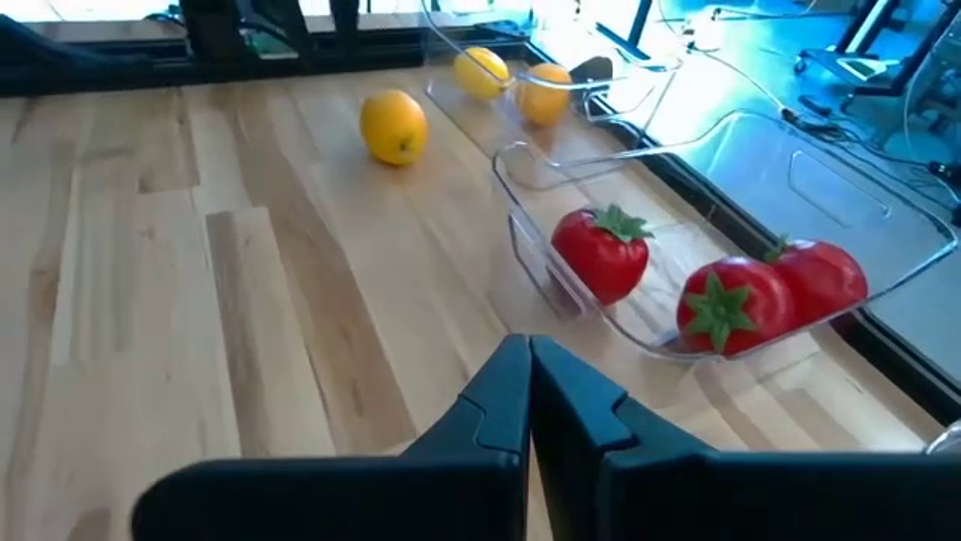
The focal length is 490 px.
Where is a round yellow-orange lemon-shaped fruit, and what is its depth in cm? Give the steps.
Position in the image: (392, 113)
Opposite edges: (394, 90), (394, 164)
Apparent size = 164 - 90 = 74 px
Actual size ~ 6.3 cm
Distance from the camera = focal length * actual size / apparent size = 490 * 6.3 / 74 = 41.7 cm
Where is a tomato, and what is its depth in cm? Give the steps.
Position in the image: (598, 242)
Opposite edges: (578, 210), (638, 281)
Apparent size = sqrt((638 - 578)**2 + (281 - 210)**2) = 93 px
Actual size ~ 6.2 cm
Distance from the camera = focal length * actual size / apparent size = 490 * 6.2 / 93 = 32.7 cm
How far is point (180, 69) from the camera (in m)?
0.499
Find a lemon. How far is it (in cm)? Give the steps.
Position in the image: (482, 81)
Opposite edges: (461, 54), (500, 93)
Apparent size = sqrt((500 - 461)**2 + (93 - 54)**2) = 55 px
Actual size ~ 5.9 cm
Distance from the camera = focal length * actual size / apparent size = 490 * 5.9 / 55 = 52.6 cm
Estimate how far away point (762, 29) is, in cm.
402.9
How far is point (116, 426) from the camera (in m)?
0.253
